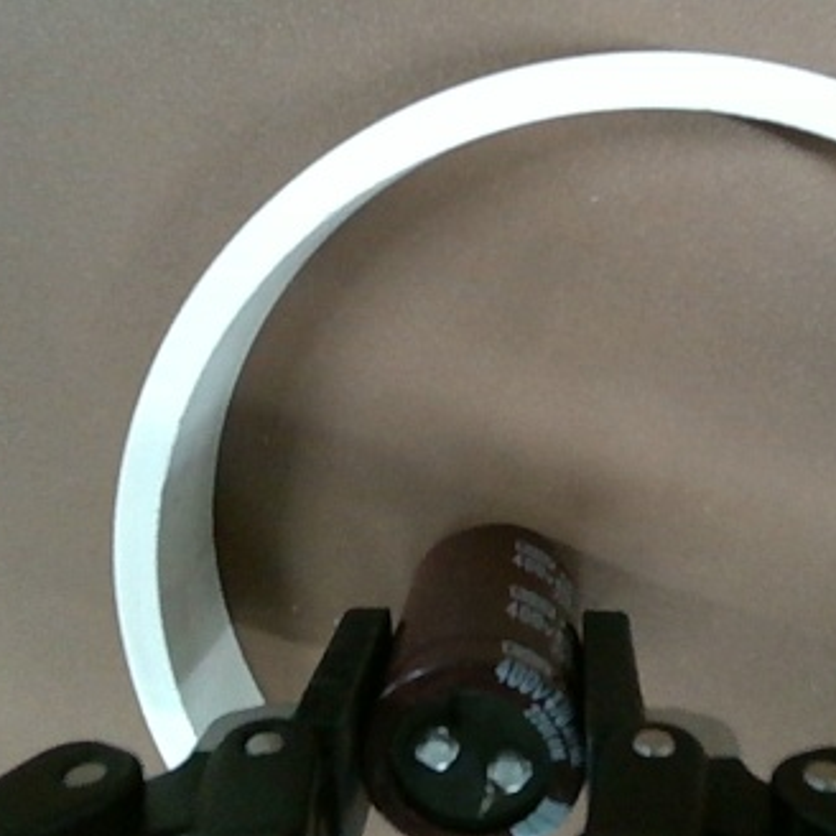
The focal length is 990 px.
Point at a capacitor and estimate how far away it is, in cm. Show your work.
Position in the image: (477, 720)
Endpoints: (383, 689), (579, 689)
Size in pixels = 579 - 383 = 196 px
Actual size: about 2.6 cm
Distance = focal length * actual size / size in pixels = 990 * 2.6 / 196 = 13.1 cm
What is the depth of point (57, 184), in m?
0.155
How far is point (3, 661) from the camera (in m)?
0.177
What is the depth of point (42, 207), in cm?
15.6
